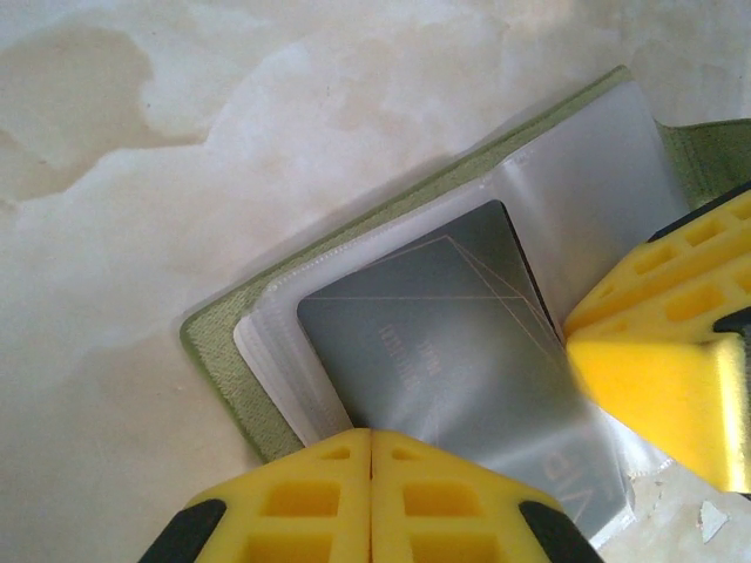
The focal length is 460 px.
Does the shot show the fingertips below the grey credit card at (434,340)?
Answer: yes
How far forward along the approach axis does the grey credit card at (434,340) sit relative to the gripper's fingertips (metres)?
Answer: 0.018 metres
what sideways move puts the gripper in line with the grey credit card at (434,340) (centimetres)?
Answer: right by 1.4 centimetres
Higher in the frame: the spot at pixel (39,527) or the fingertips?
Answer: the fingertips
